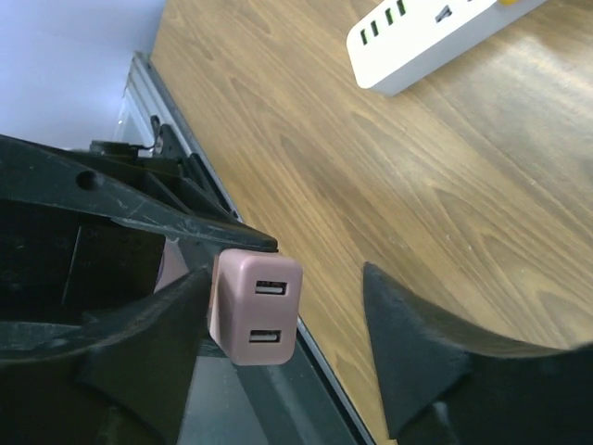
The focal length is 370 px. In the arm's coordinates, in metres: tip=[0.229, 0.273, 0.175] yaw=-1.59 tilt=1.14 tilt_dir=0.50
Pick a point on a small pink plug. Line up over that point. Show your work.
Small pink plug: at (256, 285)
Where the gripper would land: (285, 272)
Offset right in the picture: about 0.005 m, ignoring height (the point only appears left of the landing spot because of the viewpoint)
Offset up in the picture: about -0.003 m
Picture right, in the arm's axes = (cos(yaw), sin(yaw)) = (cos(-1.59), sin(-1.59)) = (-0.019, -1.000)
Picture up, in the arm's axes = (-sin(yaw), cos(yaw)) = (1.000, -0.019)
Move = offset right * picture right + offset up * picture up = 0.005 * (-0.019, -1.000) + (-0.003) * (1.000, -0.019) = (-0.003, -0.005) m
New position = tip + move = (0.229, 0.273) + (-0.003, -0.005) = (0.226, 0.268) m
Distance to move = sqrt((-0.003)^2 + (-0.005)^2) = 0.006 m
Lined up before moving (within 0.02 m)? 0.006 < 0.02, so yes
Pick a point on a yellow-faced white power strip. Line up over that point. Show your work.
Yellow-faced white power strip: at (406, 37)
Where the gripper would land: (285, 272)
Offset right in the picture: about -0.007 m, ignoring height (the point only appears right of the landing spot because of the viewpoint)
Offset up in the picture: about 0.142 m
Picture right, in the arm's axes = (cos(yaw), sin(yaw)) = (cos(-1.59), sin(-1.59)) = (-0.019, -1.000)
Picture up, in the arm's axes = (-sin(yaw), cos(yaw)) = (1.000, -0.019)
Move = offset right * picture right + offset up * picture up = -0.007 * (-0.019, -1.000) + 0.142 * (1.000, -0.019) = (0.142, 0.004) m
New position = tip + move = (0.229, 0.273) + (0.142, 0.004) = (0.371, 0.277) m
Distance to move = sqrt(0.142^2 + 0.004^2) = 0.142 m
Lined up before moving (within 0.02 m)? 0.142 >= 0.02, so no
